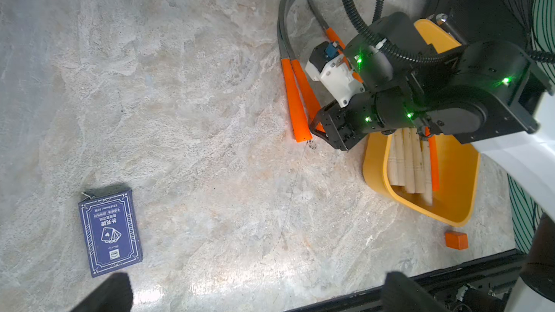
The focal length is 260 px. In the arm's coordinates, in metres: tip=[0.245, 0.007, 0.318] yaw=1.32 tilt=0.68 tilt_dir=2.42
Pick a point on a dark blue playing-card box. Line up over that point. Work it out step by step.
Dark blue playing-card box: pixel (106, 214)
Spot straight below the gripper: (184, 197)
Error right in the image ≈ -0.100 m
Error up in the image ≈ -0.014 m
Image right, in the arm's axes = (cos(yaw), sin(yaw)) = (cos(1.32), sin(1.32)) = (0.248, 0.969)
Image up, in the arm's axes = (-sin(yaw), cos(yaw)) = (-0.969, 0.248)
Move = error right × image right + error up × image up = -0.100 × (0.248, 0.969) + (-0.014) × (-0.969, 0.248) = (-0.011, -0.100) m
New position = tip + move = (0.245, 0.007) + (-0.011, -0.100) = (0.234, -0.093) m
Distance to move = √((-0.011)² + (-0.100)²) = 0.101 m
Lined up before moving (within 0.02 m)? 0.101 ≥ 0.02, so no
